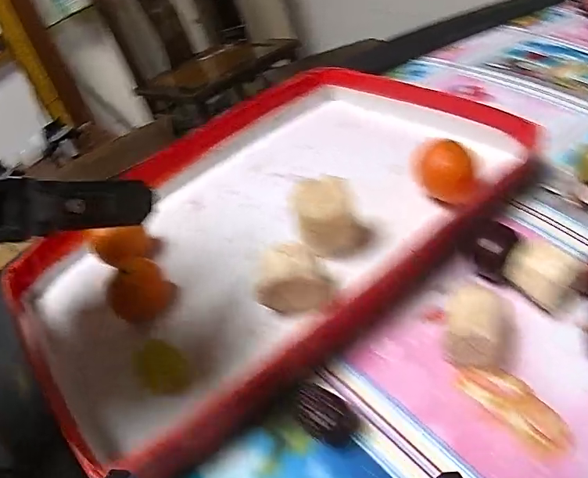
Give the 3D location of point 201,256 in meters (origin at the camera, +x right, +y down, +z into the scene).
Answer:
(-0.054, 0.009, 0.279)

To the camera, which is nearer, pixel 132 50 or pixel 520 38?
pixel 520 38

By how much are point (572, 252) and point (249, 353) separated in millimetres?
173

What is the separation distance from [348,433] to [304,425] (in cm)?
1.7

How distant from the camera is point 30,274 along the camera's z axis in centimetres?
29.4

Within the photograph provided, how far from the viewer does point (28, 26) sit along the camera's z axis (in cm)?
156.4

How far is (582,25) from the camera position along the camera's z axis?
1.602ft

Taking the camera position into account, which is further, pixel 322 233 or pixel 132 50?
pixel 132 50

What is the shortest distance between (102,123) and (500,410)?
2140 millimetres

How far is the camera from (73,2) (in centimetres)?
161.5

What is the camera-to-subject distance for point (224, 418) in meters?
0.171

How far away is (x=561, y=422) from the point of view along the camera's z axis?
15.6cm

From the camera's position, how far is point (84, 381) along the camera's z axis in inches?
8.98

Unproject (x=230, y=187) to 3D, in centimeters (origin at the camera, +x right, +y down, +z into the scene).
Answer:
(-4.3, -3.6, 33.1)

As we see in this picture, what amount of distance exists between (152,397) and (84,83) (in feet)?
6.541

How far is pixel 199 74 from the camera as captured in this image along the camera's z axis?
5.034 ft

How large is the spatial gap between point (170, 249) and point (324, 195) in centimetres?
11.2

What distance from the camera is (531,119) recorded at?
327mm

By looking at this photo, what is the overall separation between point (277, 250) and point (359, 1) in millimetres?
1846

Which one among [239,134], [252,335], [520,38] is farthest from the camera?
[520,38]

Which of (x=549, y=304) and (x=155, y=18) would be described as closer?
(x=549, y=304)

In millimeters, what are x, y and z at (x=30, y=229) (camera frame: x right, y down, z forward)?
(-77, -6, 127)

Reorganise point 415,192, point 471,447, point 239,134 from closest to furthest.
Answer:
point 471,447 < point 415,192 < point 239,134
